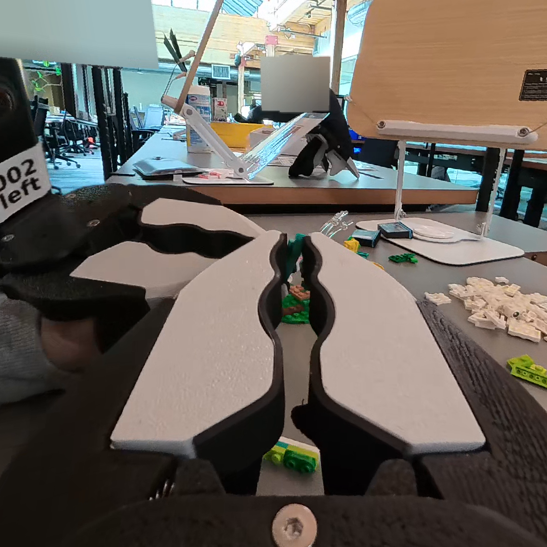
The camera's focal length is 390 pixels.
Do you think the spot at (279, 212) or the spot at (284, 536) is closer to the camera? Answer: The spot at (284, 536).
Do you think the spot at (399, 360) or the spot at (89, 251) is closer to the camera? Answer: The spot at (399, 360).
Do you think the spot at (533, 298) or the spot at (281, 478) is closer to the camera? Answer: The spot at (281, 478).
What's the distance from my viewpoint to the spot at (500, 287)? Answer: Approx. 15.8 inches.
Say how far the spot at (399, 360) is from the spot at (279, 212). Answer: Approx. 26.8 inches.
